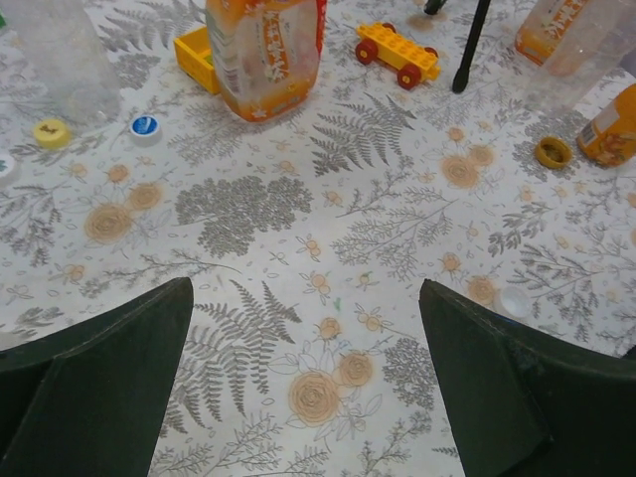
**Question:** Would you say the yellow cap seen at (52, 131) or the brownish cap seen at (555, 153) is farther from the camera?
**Answer:** The brownish cap.

**Question:** What's the depth of the white cap seen at (514, 300) in this frame, in cm? Roughly is fine.
**Answer:** 37 centimeters.

**Question:** How much deeper does the orange toy car seen at (397, 53) sit in the image than the spot at pixel (386, 229), in cm? Roughly is fine.
**Answer:** 9 centimeters.

**Question:** Depth reading at the spot at pixel (182, 174), in cm? Roughly is fine.
**Answer:** 39 centimeters.

**Question:** the depth at the spot at pixel (518, 365), in cm? Roughly is fine.
**Answer:** 8 centimeters.

